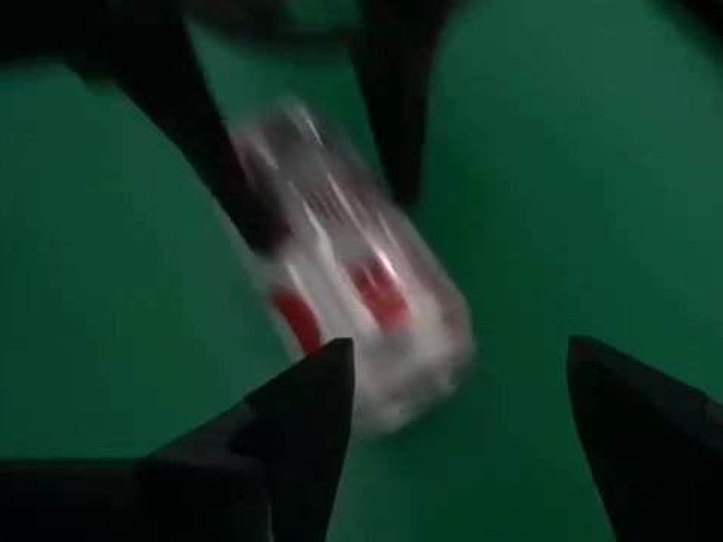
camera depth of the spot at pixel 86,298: 25 centimetres
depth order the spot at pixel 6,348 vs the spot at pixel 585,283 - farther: the spot at pixel 6,348
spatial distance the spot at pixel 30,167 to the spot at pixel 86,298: 10 centimetres
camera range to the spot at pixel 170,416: 22 centimetres
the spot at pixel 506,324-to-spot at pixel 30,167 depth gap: 8 centimetres
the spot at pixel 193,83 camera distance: 15 centimetres
